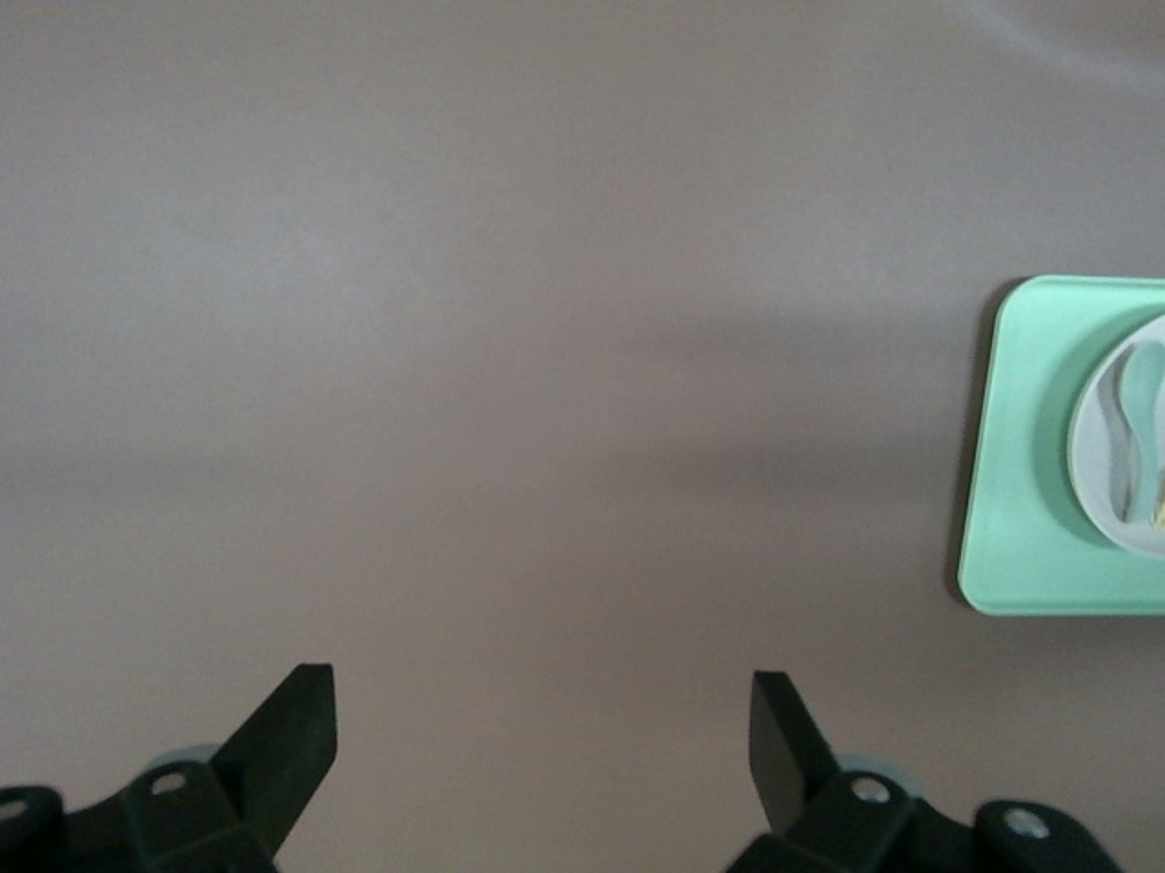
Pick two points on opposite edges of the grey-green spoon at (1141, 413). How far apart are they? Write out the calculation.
Actual span ≈ 13.8 cm
Opposite edges: (1141, 344), (1141, 519)
Span in the image = 519 - 344 = 175 px
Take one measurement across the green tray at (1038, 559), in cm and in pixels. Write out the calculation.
Actual span ≈ 27.1 cm
Opposite edges: (1062, 277), (1062, 613)
Span in the image = 613 - 277 = 336 px
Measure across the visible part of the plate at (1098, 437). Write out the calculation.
Actual span ≈ 15.5 cm
Opposite edges: (1116, 346), (1116, 544)
Span in the image = 544 - 346 = 198 px
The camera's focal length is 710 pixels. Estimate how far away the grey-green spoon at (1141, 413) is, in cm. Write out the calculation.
Depth = focal length * actual span / span in the image = 710 * 13.8 / 175 = 56.0 cm
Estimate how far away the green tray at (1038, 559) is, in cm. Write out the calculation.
Depth = focal length * actual span / span in the image = 710 * 27.1 / 336 = 57.3 cm
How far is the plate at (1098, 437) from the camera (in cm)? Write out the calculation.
Depth = focal length * actual span / span in the image = 710 * 15.5 / 198 = 55.6 cm
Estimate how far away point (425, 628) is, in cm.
53.9
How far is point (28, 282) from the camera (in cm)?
47.0
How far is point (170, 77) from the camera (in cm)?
45.2
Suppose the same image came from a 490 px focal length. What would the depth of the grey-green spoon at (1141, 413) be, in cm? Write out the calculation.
Depth = focal length * actual span / span in the image = 490 * 13.8 / 175 = 38.6 cm
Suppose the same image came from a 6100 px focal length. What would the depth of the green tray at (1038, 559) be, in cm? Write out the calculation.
Depth = focal length * actual span / span in the image = 6100 * 27.1 / 336 = 492.0 cm
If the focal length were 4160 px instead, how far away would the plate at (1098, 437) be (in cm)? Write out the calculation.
Depth = focal length * actual span / span in the image = 4160 * 15.5 / 198 = 325.7 cm
